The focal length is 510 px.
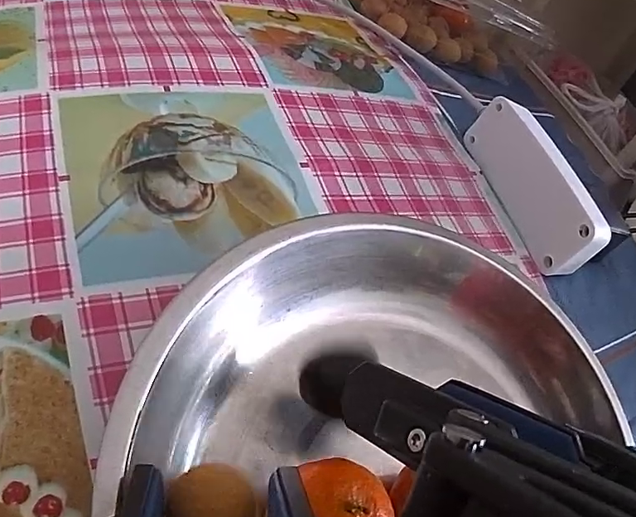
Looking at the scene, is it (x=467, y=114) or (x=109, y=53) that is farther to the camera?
(x=467, y=114)

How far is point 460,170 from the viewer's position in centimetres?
32.1

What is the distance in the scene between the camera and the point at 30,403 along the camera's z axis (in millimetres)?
144

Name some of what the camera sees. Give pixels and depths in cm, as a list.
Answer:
- white power brick (537, 186): 30.1 cm
- steel bowl (376, 260): 21.1 cm

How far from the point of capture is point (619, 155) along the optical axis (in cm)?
47.7

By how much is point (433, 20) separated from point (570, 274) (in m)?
0.274

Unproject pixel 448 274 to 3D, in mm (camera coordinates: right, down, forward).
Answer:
(59, 6, 225)

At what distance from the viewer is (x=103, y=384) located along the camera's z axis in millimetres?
159

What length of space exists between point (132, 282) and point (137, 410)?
0.231 feet

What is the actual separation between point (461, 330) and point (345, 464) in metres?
0.107

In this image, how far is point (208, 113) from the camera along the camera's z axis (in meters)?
0.259

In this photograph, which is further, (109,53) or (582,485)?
(109,53)

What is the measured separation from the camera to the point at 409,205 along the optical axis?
28.0cm

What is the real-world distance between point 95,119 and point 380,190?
0.152 meters

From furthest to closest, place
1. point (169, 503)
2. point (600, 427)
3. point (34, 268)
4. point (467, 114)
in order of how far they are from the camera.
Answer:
point (467, 114), point (600, 427), point (34, 268), point (169, 503)

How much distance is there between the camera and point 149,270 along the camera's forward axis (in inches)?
7.55

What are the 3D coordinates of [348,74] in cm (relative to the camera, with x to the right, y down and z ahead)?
(2.5, -12.6, 33.4)

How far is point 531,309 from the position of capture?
0.748 feet
